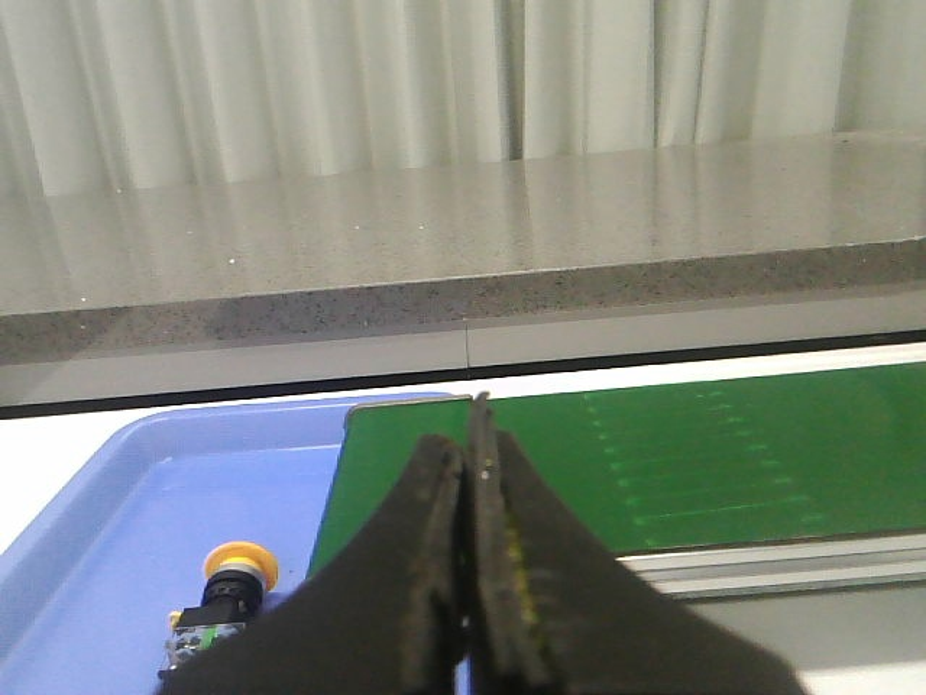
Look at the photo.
### Using the camera on the wrist, should the hand be nudged up or down to point right at the spot at (233, 587)?
Down

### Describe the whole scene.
A dark, blurry gripper reaches in from the bottom of the view, over a blue tray and a green panel on a white surface. In the tray is a small object with a yellow-orange round end, a black middle and a clear-looking part. Behind them are a speckled grey-brown ledge and pale curtains.

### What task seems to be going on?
A robot gripper seems to be about to pick up or sort a small object in a blue tray.

### how far ahead along the gripper direction is the spot at (233, 587)
No need to be exact.
18 cm

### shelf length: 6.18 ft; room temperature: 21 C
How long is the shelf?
6.18 ft

### From where this photo was taken, how far away is the blue tray at (102, 523)? No need to be exact.
43 cm

### Lateral shift needed to align the end effector with the blue tray at (102, 523)? No need to be exact.
Left by 21 cm

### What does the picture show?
A dark gripper is held in front of a blue tray with a small yellow and black object in it, next to a green panel.

